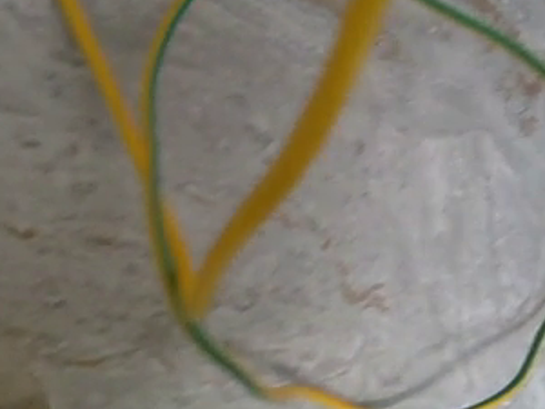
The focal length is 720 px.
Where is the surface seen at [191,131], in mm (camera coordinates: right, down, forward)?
(-11, -9, 92)

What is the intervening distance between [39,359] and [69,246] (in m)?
0.015

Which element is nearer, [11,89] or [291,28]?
[11,89]

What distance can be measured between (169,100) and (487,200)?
68 millimetres

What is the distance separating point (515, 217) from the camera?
0.455 feet

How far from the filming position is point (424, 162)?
12.0 cm

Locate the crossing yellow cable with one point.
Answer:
(347, 57)

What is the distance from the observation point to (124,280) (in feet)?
0.302

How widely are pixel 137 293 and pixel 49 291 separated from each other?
0.012m

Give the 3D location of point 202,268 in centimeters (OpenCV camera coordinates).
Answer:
(-1.0, 0.9, 9.9)

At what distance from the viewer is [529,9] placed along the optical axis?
124mm

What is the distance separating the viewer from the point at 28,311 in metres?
0.085

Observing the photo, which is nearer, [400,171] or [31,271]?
[31,271]

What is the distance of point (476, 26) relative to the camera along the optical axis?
0.118 meters

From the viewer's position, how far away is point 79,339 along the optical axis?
91mm

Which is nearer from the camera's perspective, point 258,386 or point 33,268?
point 33,268

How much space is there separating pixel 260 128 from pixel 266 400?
0.044 m

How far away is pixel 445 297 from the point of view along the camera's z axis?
13.3cm
